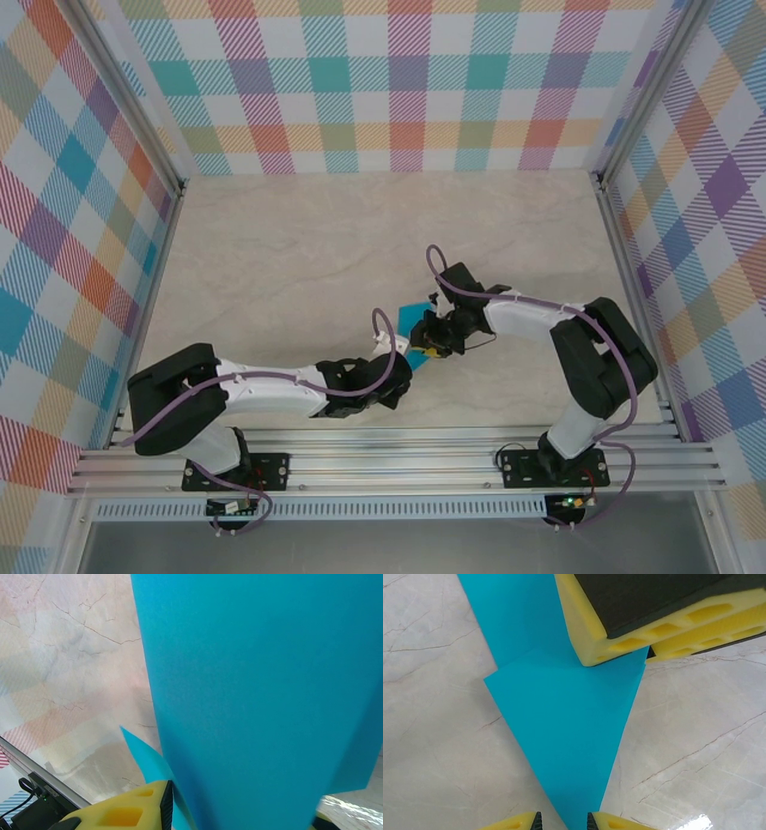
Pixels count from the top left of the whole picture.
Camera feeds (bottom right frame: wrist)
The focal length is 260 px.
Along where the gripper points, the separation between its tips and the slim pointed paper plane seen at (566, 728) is 46 millimetres.
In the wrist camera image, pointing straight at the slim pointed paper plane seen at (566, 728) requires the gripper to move up.
